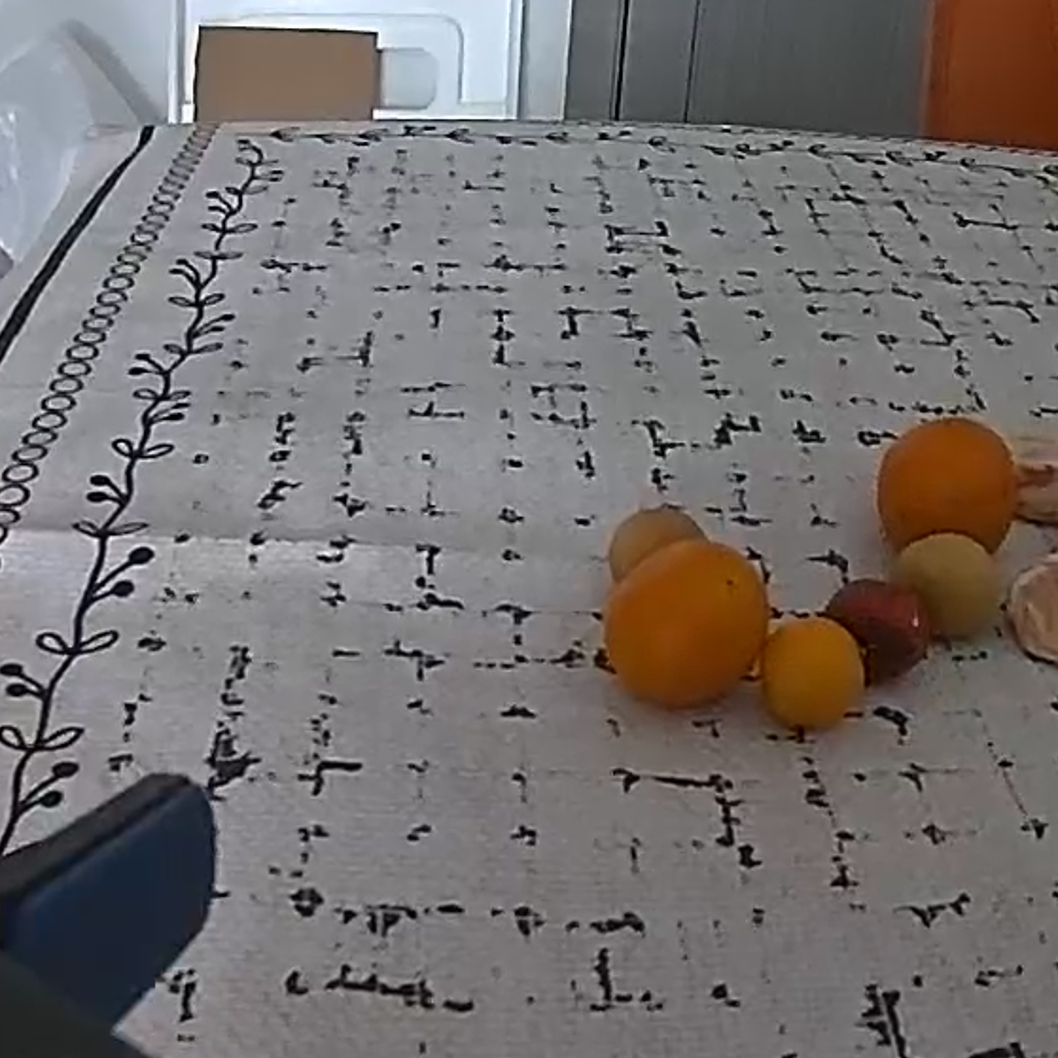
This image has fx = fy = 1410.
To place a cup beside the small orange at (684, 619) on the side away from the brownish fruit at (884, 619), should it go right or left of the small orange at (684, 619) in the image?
left
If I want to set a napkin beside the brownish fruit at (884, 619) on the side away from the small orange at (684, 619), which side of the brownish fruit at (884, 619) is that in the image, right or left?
right
